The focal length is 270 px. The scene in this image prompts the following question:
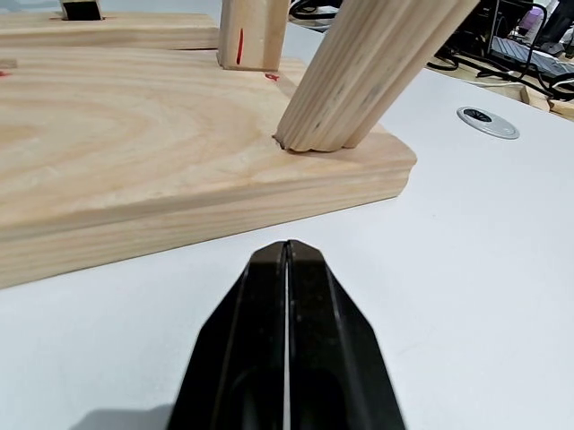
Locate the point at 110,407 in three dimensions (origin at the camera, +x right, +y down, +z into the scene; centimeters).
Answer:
(-4.5, 4.6, 7.0)

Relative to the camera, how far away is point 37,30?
15.2cm

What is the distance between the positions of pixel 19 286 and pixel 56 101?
0.077 meters

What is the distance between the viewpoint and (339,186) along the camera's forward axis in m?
0.126

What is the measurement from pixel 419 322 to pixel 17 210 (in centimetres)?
13.5

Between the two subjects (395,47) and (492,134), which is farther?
(492,134)

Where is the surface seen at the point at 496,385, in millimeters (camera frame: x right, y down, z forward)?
(72, 53, 92)

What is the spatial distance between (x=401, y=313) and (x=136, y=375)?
9.1 centimetres

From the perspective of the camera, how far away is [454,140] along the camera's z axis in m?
0.223

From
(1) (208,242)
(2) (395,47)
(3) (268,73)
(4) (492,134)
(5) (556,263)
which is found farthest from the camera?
(4) (492,134)

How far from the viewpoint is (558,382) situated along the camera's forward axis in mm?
96

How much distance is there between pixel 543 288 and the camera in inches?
5.00

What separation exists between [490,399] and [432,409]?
22 mm

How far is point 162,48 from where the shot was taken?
185 millimetres

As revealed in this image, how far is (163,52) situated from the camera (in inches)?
6.66

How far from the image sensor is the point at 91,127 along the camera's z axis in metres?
0.105

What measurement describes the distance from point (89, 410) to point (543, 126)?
41.8cm

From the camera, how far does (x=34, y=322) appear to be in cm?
7.9

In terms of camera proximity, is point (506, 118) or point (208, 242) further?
point (506, 118)

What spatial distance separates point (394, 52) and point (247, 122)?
6.8 centimetres

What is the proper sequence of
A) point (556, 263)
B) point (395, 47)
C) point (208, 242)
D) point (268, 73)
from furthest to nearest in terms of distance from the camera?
point (268, 73) → point (556, 263) → point (208, 242) → point (395, 47)

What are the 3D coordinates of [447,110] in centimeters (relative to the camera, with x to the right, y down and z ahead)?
(15.7, -11.7, 26.6)
